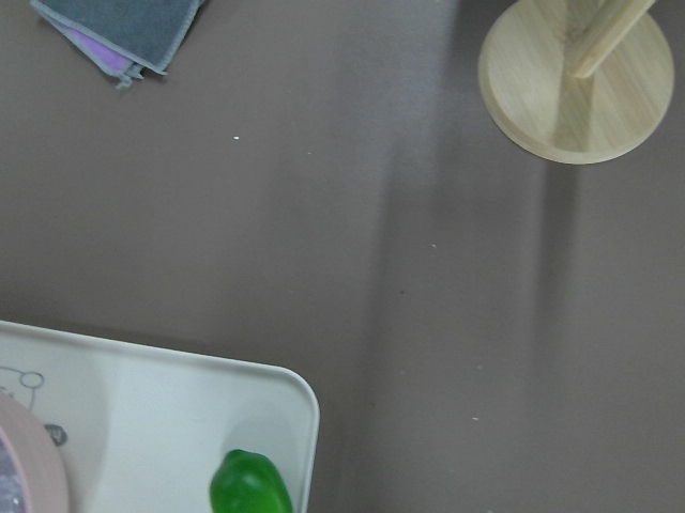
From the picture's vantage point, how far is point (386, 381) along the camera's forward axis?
0.371 meters

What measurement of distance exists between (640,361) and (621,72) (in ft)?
0.735

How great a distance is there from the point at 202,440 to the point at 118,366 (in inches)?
3.46

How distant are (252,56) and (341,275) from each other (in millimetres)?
202

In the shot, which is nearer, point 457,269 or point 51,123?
point 457,269

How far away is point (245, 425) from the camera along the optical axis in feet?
1.214

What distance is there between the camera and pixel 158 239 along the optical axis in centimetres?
39.8

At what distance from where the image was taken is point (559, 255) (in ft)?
1.240

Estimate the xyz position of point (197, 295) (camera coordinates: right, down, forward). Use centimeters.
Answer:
(-11.5, 3.2, 38.9)

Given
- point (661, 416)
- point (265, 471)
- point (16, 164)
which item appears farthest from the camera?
point (16, 164)

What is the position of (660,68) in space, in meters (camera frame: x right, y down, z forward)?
(0.249, -0.147, 0.387)

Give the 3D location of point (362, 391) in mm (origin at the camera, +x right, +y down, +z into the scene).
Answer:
(14, 103, 371)

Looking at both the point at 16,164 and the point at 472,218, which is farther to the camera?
the point at 16,164

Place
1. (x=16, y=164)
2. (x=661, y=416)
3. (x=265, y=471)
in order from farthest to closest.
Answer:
(x=16, y=164) → (x=661, y=416) → (x=265, y=471)

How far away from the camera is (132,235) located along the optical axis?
1.312 feet

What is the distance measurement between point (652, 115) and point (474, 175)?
144 millimetres

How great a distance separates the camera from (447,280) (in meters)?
0.380

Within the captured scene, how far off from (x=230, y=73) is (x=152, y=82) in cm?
6.7

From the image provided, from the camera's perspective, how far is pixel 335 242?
0.390 meters

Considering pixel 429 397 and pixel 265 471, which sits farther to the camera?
pixel 429 397

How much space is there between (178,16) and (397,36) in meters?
0.187

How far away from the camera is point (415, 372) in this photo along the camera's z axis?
0.371 meters

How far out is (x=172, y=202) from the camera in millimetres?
402
